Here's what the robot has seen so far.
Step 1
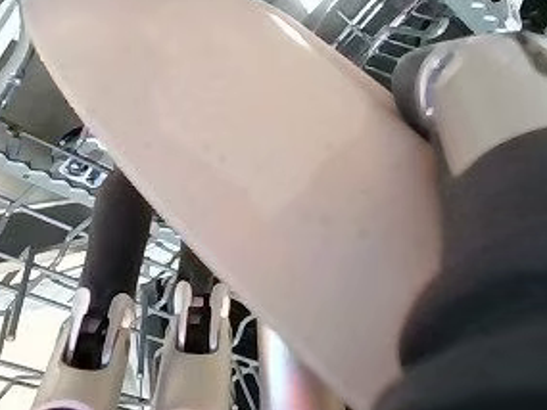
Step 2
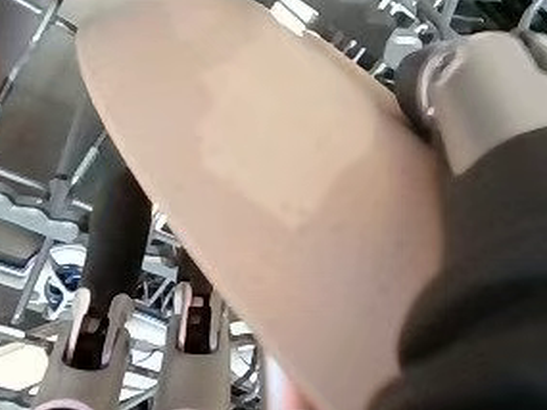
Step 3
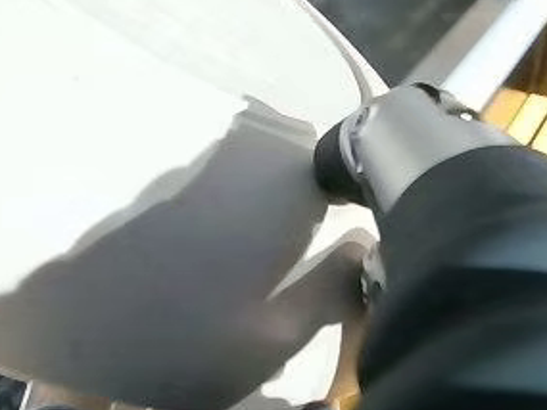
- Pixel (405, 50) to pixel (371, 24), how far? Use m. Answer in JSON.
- {"result_m": 0.069}
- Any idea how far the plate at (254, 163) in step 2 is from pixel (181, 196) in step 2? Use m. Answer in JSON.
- {"result_m": 0.012}
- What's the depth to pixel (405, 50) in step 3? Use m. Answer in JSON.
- {"result_m": 0.627}
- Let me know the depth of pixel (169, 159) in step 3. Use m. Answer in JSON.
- {"result_m": 0.090}
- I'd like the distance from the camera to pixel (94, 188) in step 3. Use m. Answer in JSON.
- {"result_m": 0.082}
